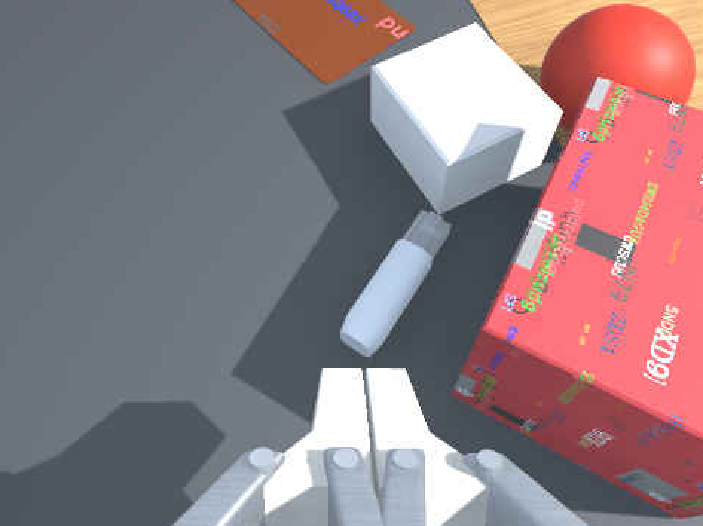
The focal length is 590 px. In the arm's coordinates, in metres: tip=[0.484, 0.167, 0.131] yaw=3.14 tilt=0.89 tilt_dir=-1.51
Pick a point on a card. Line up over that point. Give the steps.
Card: pixel (318, 14)
Where the gripper would land, going straight down: (364, 435)
Error right in the image ≈ -0.016 m
Error up in the image ≈ 0.190 m
Image right, in the arm's axes = (cos(yaw), sin(yaw)) = (cos(3.14), sin(3.14)) = (-1.000, 0.002)
Image up, in the arm's axes = (-sin(yaw), cos(yaw)) = (-0.002, -1.000)
Move = error right × image right + error up × image up = -0.016 × (-1.000, 0.002) + 0.190 × (-0.002, -1.000) = (0.016, -0.190) m
Goal = tip + move = (0.484, 0.167) + (0.016, -0.190) = (0.500, -0.023) m
Length of the move = √(0.016² + (-0.190)²) = 0.191 m
Already lined up (within 0.02 m)? 0.191 ≥ 0.02, so no
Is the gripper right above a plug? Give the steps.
Plug: pixel (394, 284)
Where the gripper would land, going straight down: (364, 435)
Error right in the image ≈ 0.011 m
Error up in the image ≈ 0.043 m
Image right, in the arm's axes = (cos(yaw), sin(yaw)) = (cos(3.14), sin(3.14)) = (-1.000, 0.002)
Image up, in the arm's axes = (-sin(yaw), cos(yaw)) = (-0.002, -1.000)
Move = error right × image right + error up × image up = 0.011 × (-1.000, 0.002) + 0.043 × (-0.002, -1.000) = (-0.011, -0.043) m
Goal = tip + move = (0.484, 0.167) + (-0.011, -0.043) = (0.473, 0.124) m
Length of the move = √((-0.011)² + (-0.043)²) = 0.044 m
Lined up (within 0.02 m)? 0.044 ≥ 0.02, so no
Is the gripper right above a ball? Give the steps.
Ball: pixel (619, 57)
Where the gripper would land, going straight down: (364, 435)
Error right in the image ≈ 0.088 m
Error up in the image ≈ 0.107 m
Image right, in the arm's axes = (cos(yaw), sin(yaw)) = (cos(3.14), sin(3.14)) = (-1.000, 0.002)
Image up, in the arm's axes = (-sin(yaw), cos(yaw)) = (-0.002, -1.000)
Move = error right × image right + error up × image up = 0.088 × (-1.000, 0.002) + 0.107 × (-0.002, -1.000) = (-0.088, -0.107) m
Goal = tip + move = (0.484, 0.167) + (-0.088, -0.107) = (0.396, 0.060) m
Length of the move = √((-0.088)² + (-0.107)²) = 0.139 m
Lined up (within 0.02 m)? 0.139 ≥ 0.02, so no
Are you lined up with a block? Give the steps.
Block: pixel (461, 116)
Where the gripper would land, going straight down: (364, 435)
Error right in the image ≈ 0.036 m
Error up in the image ≈ 0.096 m
Image right, in the arm's axes = (cos(yaw), sin(yaw)) = (cos(3.14), sin(3.14)) = (-1.000, 0.002)
Image up, in the arm's axes = (-sin(yaw), cos(yaw)) = (-0.002, -1.000)
Move = error right × image right + error up × image up = 0.036 × (-1.000, 0.002) + 0.096 × (-0.002, -1.000) = (-0.036, -0.096) m
Goal = tip + move = (0.484, 0.167) + (-0.036, -0.096) = (0.448, 0.071) m
Length of the move = √((-0.036)² + (-0.096)²) = 0.103 m
Lined up (within 0.02 m)? 0.103 ≥ 0.02, so no
